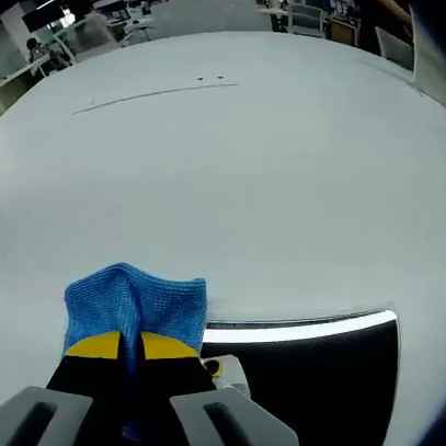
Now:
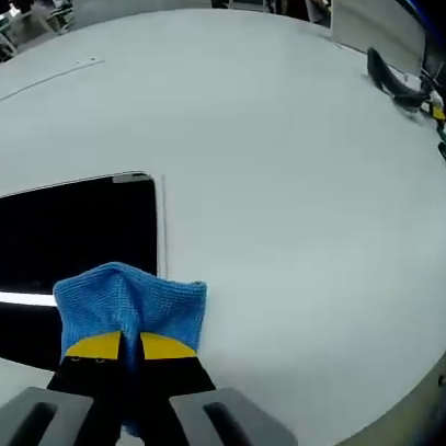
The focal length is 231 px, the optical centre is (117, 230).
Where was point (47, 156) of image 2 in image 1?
[246, 247]
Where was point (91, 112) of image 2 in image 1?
[283, 174]
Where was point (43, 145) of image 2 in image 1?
[226, 219]
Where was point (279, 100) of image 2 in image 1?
out of view
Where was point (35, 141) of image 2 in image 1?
[205, 206]
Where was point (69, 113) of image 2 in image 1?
[245, 164]
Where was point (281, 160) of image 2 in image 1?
out of view
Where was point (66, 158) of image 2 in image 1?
[284, 263]
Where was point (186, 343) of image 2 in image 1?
on the gripper
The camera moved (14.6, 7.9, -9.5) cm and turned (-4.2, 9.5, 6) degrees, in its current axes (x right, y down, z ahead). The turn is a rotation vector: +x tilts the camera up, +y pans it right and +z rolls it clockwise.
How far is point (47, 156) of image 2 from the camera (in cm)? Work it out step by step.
Match in image 1: (246, 247)
Lens distortion: too large to triangulate
Depth ~ 25.0 cm
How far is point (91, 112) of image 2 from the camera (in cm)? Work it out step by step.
Match in image 1: (283, 174)
Lens distortion: too large to triangulate
Depth ~ 27.3 cm
